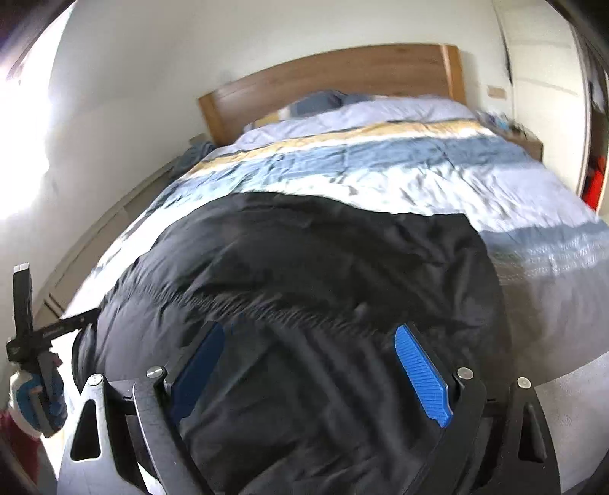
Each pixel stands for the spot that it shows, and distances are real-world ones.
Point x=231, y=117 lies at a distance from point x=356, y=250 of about 1.667 metres.
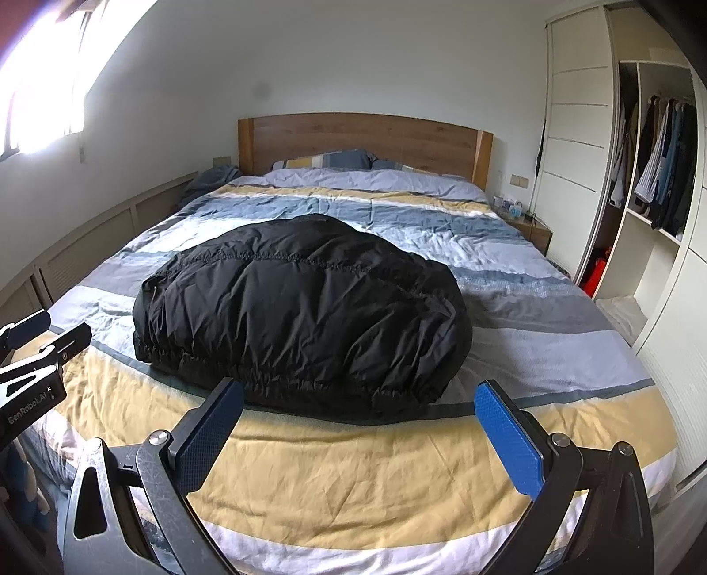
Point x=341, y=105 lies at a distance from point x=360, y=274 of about 1.736 metres.
